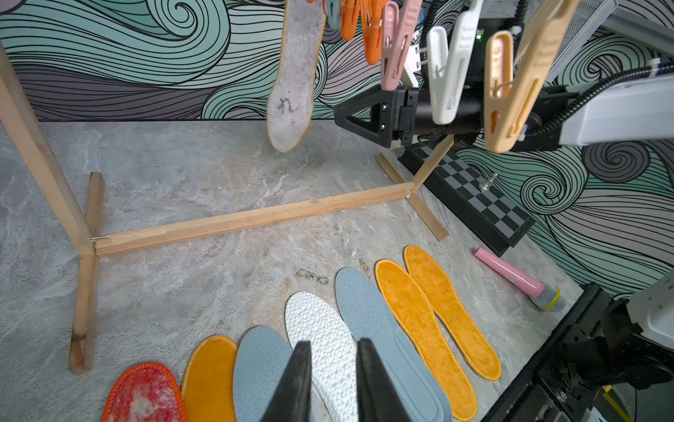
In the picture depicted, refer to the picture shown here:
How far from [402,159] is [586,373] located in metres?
0.550

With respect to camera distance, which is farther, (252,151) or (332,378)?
(252,151)

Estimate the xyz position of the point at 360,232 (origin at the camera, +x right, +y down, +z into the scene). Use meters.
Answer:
(0.056, 0.035, 0.482)

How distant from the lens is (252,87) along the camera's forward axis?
0.601 metres

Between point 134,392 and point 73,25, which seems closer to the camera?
point 134,392

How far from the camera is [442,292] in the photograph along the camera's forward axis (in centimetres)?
44.6

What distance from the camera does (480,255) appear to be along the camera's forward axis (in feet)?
1.745

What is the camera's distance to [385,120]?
290 mm

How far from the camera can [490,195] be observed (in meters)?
0.653

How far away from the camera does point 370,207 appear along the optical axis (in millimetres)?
537

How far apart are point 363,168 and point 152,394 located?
548 mm

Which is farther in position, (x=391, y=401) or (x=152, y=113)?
(x=152, y=113)

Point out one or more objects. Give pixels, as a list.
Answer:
- pale felt insole (293, 80)

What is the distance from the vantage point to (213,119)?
1.978 feet

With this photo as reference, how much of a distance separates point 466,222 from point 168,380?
2.119ft

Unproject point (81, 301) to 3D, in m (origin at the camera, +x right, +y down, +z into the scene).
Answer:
(-0.282, 0.090, 0.263)

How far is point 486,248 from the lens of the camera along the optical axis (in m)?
0.572

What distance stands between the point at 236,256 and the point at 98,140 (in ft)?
1.119
